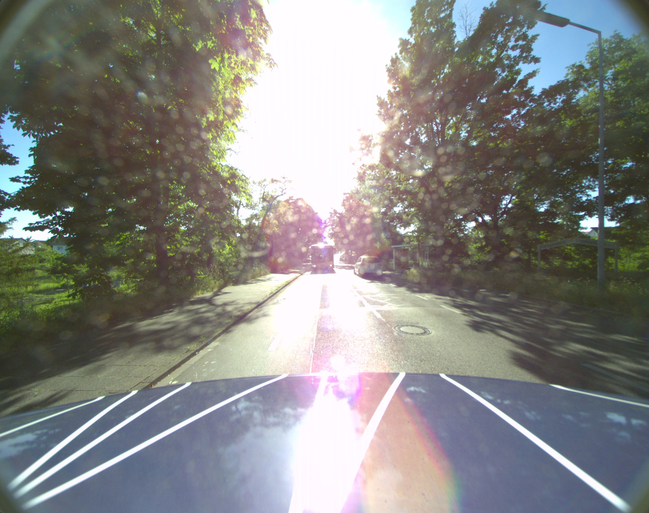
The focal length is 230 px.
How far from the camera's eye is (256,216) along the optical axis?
25.6 meters

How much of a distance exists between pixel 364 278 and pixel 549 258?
67.3ft

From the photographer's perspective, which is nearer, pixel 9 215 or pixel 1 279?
pixel 9 215

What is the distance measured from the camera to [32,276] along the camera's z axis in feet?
27.4

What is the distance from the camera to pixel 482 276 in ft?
37.7

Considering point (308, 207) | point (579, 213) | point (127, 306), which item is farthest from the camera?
point (308, 207)

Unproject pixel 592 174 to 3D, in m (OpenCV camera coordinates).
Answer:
(13.91, -4.41, 11.89)

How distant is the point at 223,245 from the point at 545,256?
25.3 m

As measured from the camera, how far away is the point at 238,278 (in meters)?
13.5

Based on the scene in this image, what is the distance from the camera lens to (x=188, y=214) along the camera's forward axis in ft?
34.9

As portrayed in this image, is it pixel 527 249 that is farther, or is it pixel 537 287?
pixel 527 249

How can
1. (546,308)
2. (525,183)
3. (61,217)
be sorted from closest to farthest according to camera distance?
(546,308)
(61,217)
(525,183)

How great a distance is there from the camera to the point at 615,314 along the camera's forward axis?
5545 mm

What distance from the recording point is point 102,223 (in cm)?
722

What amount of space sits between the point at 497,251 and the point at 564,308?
16.2 meters

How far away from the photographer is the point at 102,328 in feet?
16.9

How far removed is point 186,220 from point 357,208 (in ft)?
64.9

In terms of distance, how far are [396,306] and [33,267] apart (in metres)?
15.0

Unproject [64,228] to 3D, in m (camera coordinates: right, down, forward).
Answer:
(-8.47, -0.99, 7.38)

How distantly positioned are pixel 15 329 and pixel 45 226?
14.9ft

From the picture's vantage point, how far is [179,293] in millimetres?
8450

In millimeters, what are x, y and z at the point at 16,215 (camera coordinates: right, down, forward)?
(-6363, -906, 4696)

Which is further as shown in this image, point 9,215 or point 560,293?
point 560,293
